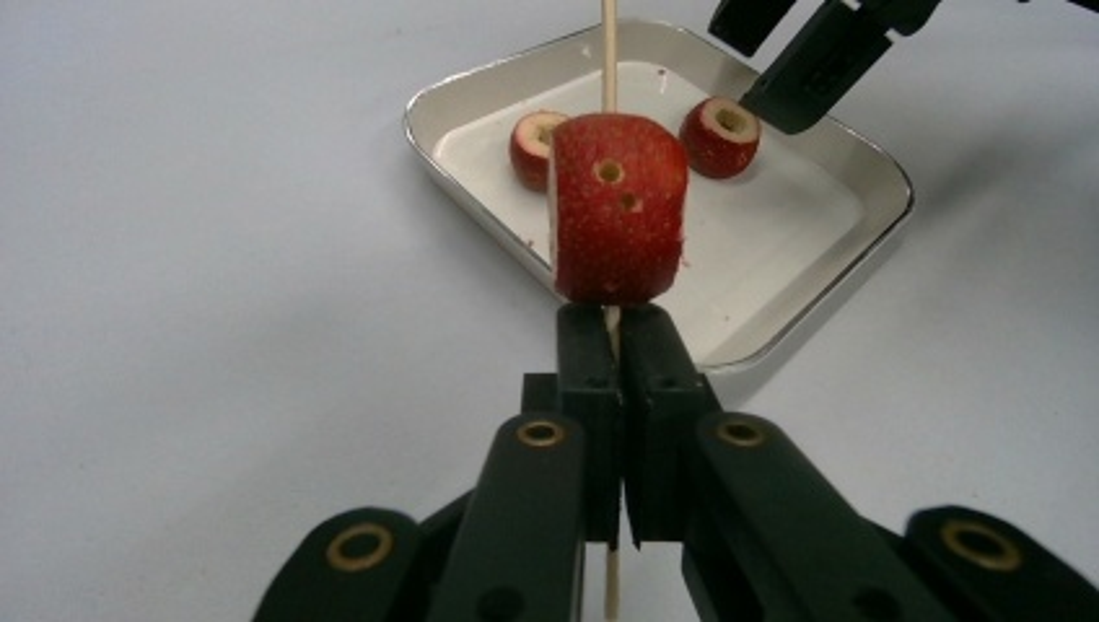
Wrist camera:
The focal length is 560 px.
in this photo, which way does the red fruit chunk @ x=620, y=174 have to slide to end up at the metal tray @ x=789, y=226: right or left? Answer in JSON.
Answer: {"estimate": "right"}
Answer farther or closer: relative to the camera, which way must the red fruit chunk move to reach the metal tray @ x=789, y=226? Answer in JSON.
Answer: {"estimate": "farther"}
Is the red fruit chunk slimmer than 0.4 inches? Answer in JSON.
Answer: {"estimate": false}
